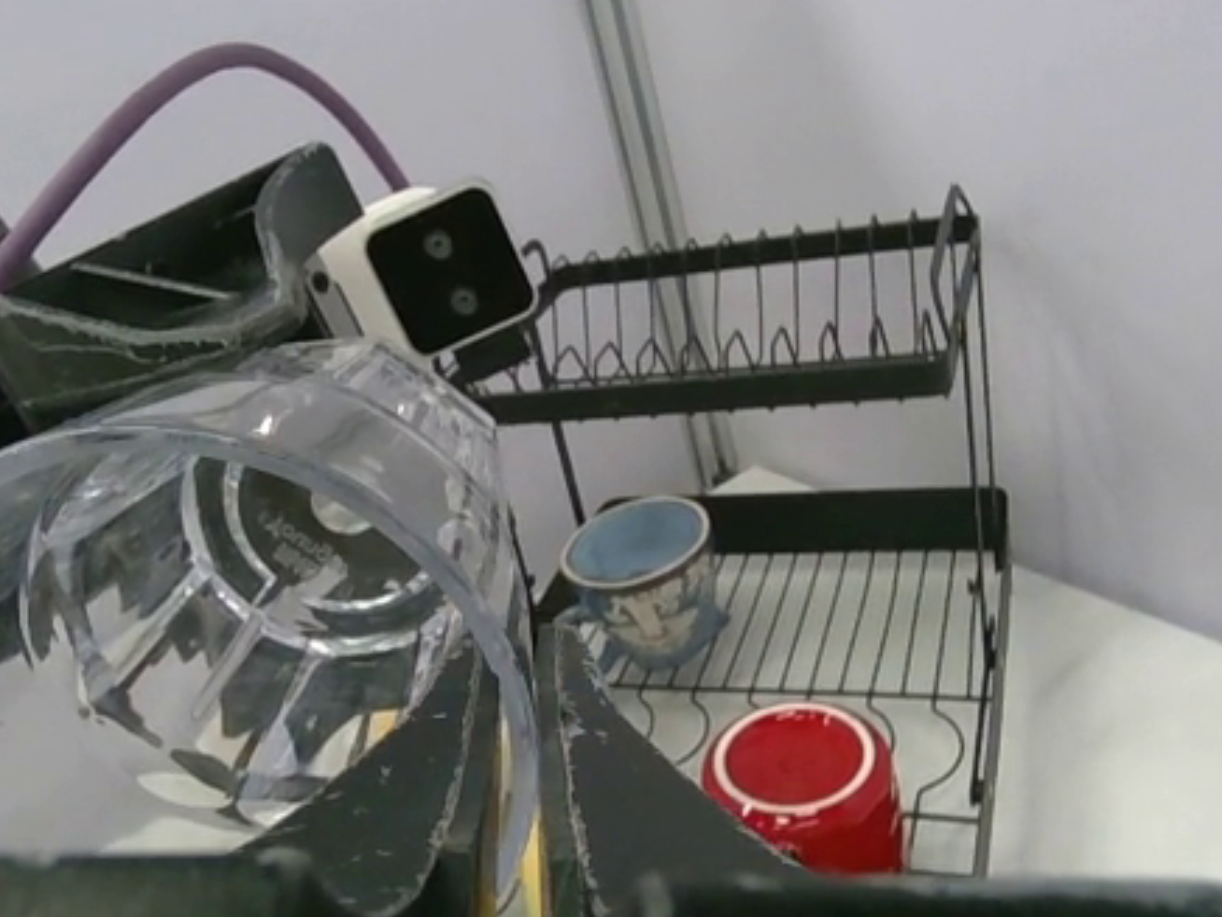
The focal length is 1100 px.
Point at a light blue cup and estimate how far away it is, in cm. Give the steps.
Location: (637, 565)
Opposite edges: (617, 505), (686, 658)
Span in pixels = √((686 - 617)² + (658 - 505)²) = 168 px
Real span ≈ 10.7 cm
Distance from the camera = focal length × real span / span in pixels = 1100 × 10.7 / 168 = 70.1 cm
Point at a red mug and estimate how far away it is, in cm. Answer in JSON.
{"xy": [805, 769], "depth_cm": 47.5}
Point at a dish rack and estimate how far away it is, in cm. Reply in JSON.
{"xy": [867, 595], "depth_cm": 72.7}
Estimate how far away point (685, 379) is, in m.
0.517
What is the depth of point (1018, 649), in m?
0.665
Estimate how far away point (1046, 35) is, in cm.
55.1
